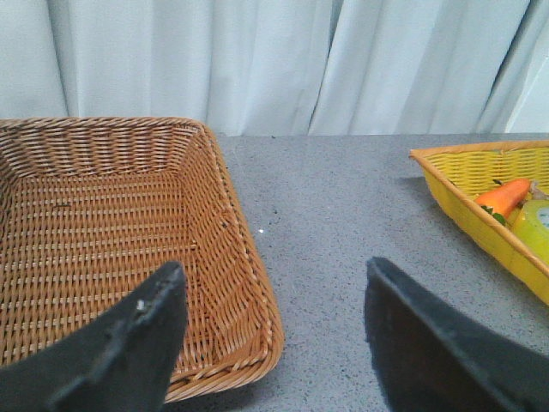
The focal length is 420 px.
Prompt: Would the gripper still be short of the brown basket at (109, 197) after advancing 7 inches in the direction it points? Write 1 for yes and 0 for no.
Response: 1

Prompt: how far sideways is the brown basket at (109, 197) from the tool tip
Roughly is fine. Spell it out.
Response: left by seven inches

